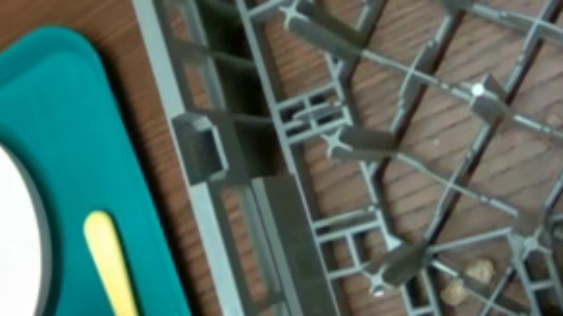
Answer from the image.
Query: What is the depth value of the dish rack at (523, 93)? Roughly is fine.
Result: 0.30 m
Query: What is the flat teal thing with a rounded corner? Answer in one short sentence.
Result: It looks like a tray.
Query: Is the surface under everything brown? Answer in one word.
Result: Yes
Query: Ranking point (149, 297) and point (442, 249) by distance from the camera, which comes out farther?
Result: Point (149, 297)
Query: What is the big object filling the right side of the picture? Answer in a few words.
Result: A gray plastic rack
